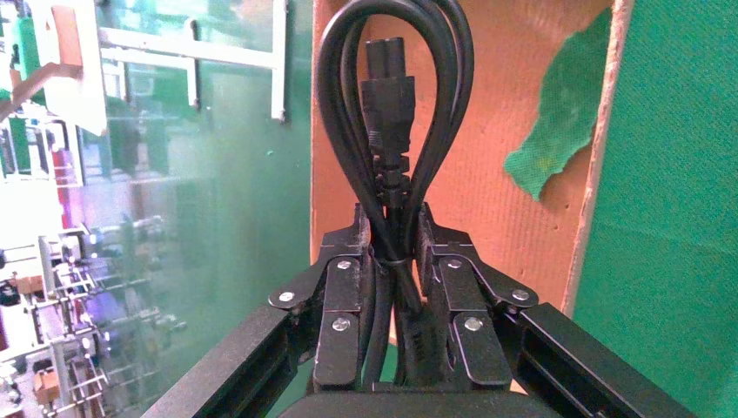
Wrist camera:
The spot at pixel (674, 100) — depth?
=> 168 mm.
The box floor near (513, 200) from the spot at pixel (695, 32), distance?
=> 110 mm.
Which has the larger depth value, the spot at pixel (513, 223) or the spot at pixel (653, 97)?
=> The spot at pixel (513, 223).
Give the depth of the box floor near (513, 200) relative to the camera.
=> 228 mm.
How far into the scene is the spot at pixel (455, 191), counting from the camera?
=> 254 mm.
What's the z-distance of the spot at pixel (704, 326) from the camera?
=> 177 mm.
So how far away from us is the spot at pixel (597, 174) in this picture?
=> 194 mm.
